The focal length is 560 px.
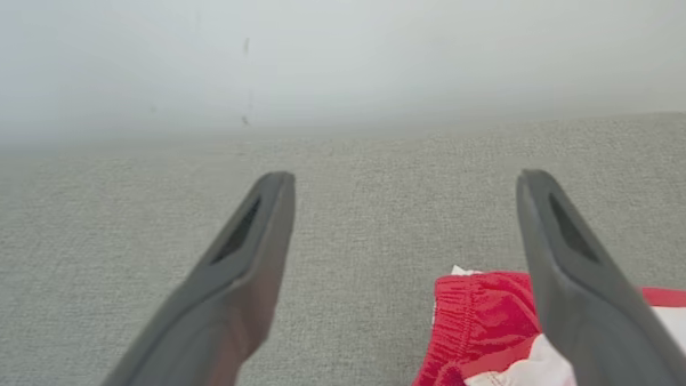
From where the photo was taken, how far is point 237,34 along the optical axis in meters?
0.503

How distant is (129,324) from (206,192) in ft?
0.348

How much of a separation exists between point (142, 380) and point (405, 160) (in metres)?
0.339

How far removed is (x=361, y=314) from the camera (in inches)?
12.38

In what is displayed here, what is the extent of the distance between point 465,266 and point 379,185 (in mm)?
90

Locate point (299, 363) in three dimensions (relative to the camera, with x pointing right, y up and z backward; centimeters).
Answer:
(-2.1, -8.6, -30.2)

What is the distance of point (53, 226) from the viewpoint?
40.8 centimetres

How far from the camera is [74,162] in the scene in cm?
46.3

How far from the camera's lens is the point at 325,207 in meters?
0.378

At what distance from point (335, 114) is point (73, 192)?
0.235 metres

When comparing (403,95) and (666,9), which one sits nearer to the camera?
(666,9)

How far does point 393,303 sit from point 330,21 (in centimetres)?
26.6

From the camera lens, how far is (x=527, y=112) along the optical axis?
52.3cm

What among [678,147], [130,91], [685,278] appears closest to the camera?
[685,278]

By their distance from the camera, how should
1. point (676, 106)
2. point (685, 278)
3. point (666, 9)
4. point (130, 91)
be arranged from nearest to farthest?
point (685, 278), point (666, 9), point (676, 106), point (130, 91)

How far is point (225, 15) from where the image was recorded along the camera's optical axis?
1.606 feet

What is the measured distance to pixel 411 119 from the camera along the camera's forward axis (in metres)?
0.550

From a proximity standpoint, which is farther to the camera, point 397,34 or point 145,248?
point 397,34

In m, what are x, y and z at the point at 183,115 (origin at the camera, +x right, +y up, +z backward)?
(-0.159, 0.079, -0.587)

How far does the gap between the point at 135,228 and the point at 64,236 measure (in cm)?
4.7

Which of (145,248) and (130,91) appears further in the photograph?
(130,91)

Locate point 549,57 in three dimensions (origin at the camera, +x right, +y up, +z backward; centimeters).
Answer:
(18.3, 11.9, -47.2)

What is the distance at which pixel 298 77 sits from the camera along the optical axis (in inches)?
20.84
